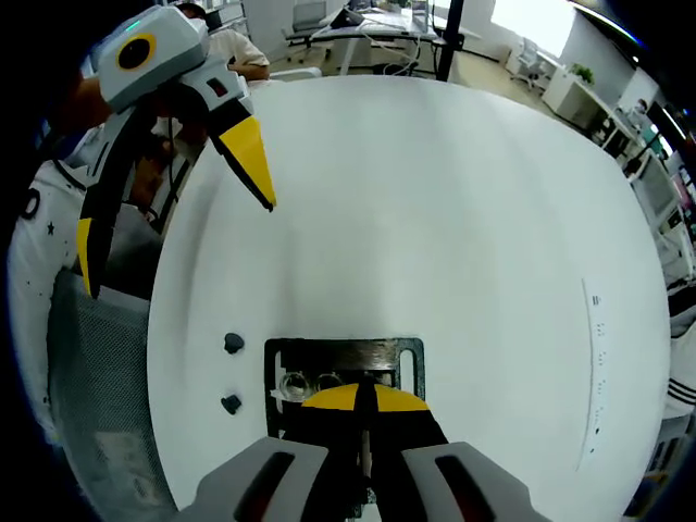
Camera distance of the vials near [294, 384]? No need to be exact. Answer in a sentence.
The vials near [294, 384] lie at roughly 14 cm from the camera.
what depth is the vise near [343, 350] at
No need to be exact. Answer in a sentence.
The vise near [343, 350] has a depth from the camera of 15 cm.
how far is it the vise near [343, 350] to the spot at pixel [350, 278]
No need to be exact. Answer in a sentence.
The distance from the vise near [343, 350] to the spot at pixel [350, 278] is 8 cm.
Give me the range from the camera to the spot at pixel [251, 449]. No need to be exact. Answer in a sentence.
The spot at pixel [251, 449] has a depth from the camera of 5 cm.
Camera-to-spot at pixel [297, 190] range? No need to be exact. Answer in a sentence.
The picture puts the spot at pixel [297, 190] at a depth of 24 cm.
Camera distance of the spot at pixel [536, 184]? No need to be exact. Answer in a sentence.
The picture puts the spot at pixel [536, 184] at a depth of 25 cm.
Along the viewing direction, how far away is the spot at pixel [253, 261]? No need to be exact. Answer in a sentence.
In camera coordinates, the spot at pixel [253, 261] has a depth of 22 cm.
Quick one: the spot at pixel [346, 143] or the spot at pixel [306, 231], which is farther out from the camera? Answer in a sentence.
Of the spot at pixel [306, 231] and the spot at pixel [346, 143], the one farther from the camera is the spot at pixel [346, 143].
